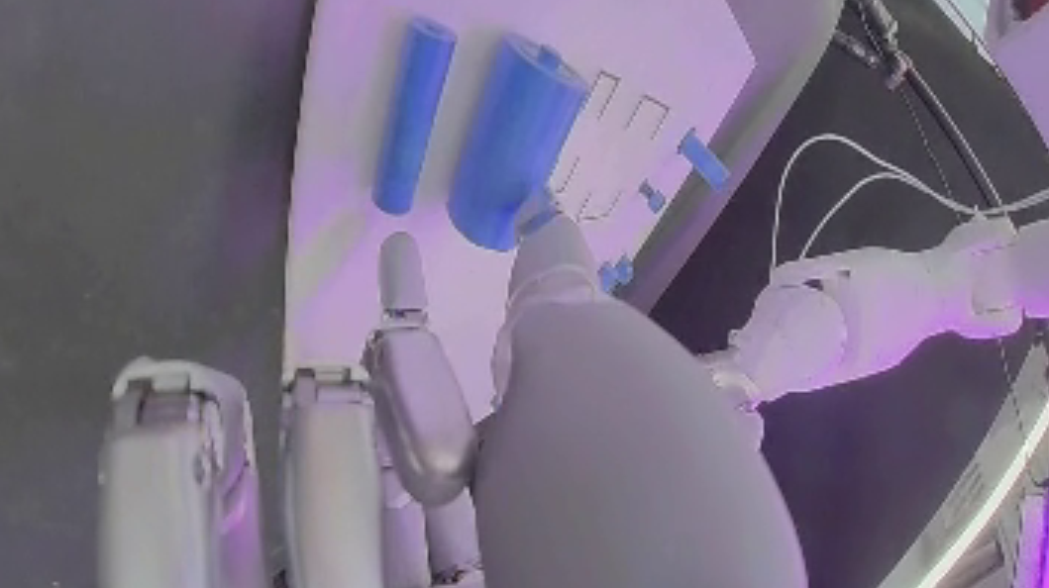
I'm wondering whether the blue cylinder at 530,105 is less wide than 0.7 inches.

no

